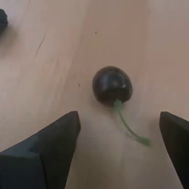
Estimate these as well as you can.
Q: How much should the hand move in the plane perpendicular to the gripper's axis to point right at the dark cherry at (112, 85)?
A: left: 0.3 cm and up: 2.5 cm
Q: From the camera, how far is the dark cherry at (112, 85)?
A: about 9.8 cm
